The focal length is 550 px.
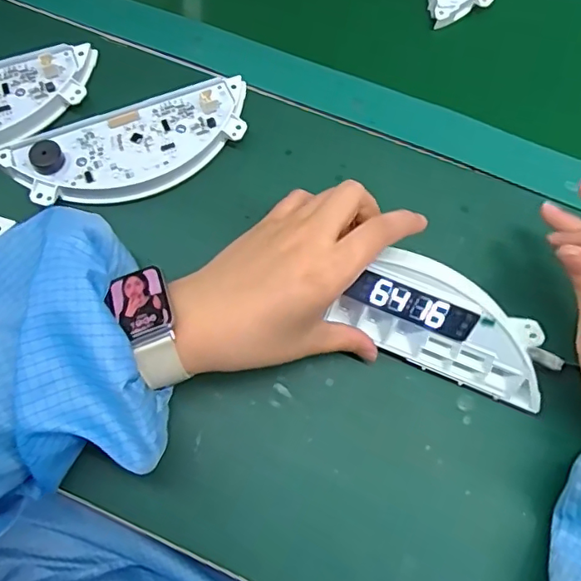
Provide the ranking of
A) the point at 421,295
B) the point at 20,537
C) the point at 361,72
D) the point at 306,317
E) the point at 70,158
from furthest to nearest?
the point at 361,72
the point at 20,537
the point at 70,158
the point at 421,295
the point at 306,317

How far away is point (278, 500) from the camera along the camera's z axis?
1.109 feet

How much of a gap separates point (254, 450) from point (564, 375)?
0.191 meters

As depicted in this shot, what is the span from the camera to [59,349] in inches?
10.15

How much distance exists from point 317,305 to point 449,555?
0.160 m

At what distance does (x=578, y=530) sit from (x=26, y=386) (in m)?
0.290

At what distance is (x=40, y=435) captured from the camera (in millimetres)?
261

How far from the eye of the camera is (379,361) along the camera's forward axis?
0.357 metres

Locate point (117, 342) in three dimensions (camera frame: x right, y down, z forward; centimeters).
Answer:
(-8.0, 2.3, 25.6)

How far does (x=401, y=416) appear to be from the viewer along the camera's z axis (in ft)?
1.158

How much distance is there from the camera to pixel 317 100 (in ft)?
1.367

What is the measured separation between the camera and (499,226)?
1.306 feet

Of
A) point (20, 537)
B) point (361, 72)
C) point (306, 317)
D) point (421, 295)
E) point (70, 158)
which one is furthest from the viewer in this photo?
point (361, 72)

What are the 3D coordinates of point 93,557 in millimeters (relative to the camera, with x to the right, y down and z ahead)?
(-163, 214, 481)

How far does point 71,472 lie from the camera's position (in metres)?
0.309

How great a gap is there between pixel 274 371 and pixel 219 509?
3.19 inches

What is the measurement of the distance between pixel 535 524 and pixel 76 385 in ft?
0.868

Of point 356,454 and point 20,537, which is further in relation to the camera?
point 20,537

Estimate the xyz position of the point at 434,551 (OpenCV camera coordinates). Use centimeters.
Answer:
(7.7, 13.9, 33.5)

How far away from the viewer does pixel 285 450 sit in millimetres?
344

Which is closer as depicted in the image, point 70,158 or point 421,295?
point 421,295

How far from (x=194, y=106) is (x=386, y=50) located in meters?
0.556
